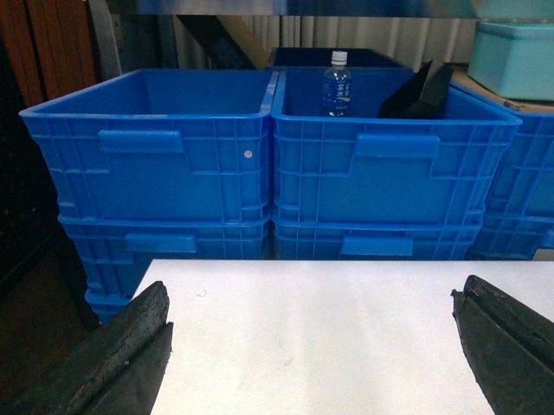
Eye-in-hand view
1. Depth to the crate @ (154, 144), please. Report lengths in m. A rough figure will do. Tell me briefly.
Around 0.43 m.
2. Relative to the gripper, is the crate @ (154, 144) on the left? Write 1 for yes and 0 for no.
1
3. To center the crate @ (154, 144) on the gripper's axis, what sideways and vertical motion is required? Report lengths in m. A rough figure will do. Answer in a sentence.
Shift 0.16 m left and 0.07 m down.
